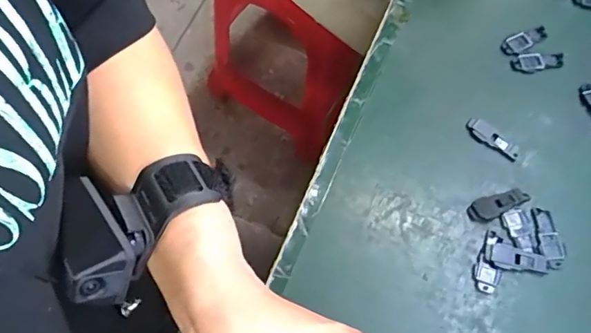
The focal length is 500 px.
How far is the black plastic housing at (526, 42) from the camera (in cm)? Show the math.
Endpoints: (501, 50), (545, 32)
Actual span ≈ 3.7 cm
Span in pixels = √((545 - 501)² + (50 - 32)²) = 48 px
Distance from the camera = focal length · actual span / span in pixels = 500 · 3.7 / 48 = 38.5 cm
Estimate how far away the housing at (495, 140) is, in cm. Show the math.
Endpoints: (467, 121), (517, 158)
Actual span ≈ 4.4 cm
Span in pixels = √((517 - 467)² + (158 - 121)²) = 62 px
Distance from the camera = focal length · actual span / span in pixels = 500 · 4.4 / 62 = 35.5 cm
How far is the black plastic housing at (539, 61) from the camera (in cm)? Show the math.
Endpoints: (510, 63), (563, 63)
Actual span ≈ 4.1 cm
Span in pixels = 563 - 510 = 53 px
Distance from the camera = focal length · actual span / span in pixels = 500 · 4.1 / 53 = 38.7 cm
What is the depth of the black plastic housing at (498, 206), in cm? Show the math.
Endpoints: (469, 218), (523, 191)
Actual span ≈ 4.0 cm
Span in pixels = √((523 - 469)² + (218 - 191)²) = 60 px
Distance from the camera = focal length · actual span / span in pixels = 500 · 4.0 / 60 = 33.3 cm
